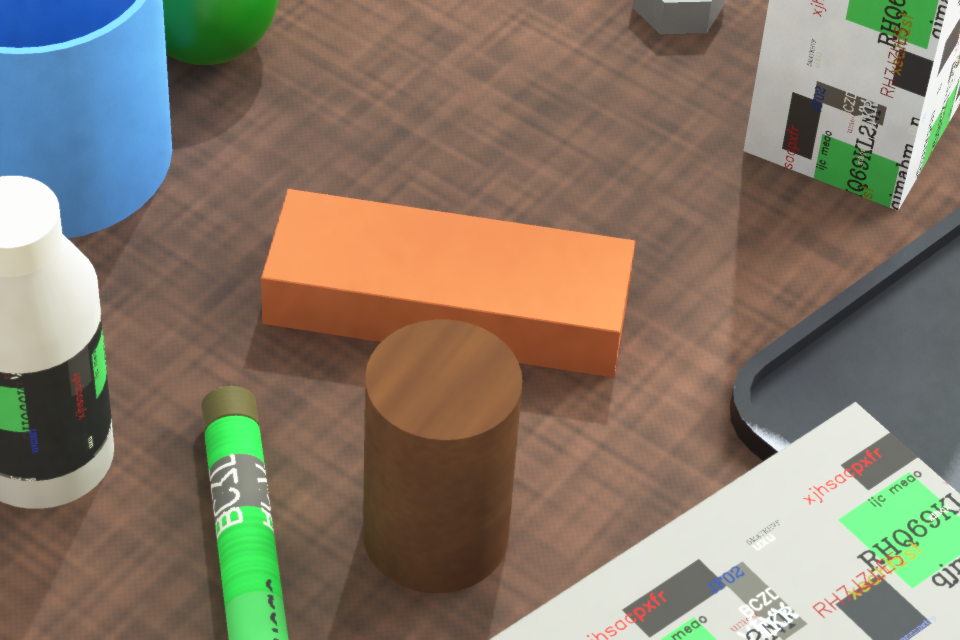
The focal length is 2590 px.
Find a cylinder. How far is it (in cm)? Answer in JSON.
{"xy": [439, 454], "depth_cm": 78.3}
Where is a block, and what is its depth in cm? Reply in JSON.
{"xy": [448, 276], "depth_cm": 89.6}
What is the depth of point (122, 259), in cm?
92.8
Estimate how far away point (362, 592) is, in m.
0.837
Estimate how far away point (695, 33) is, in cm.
102.0
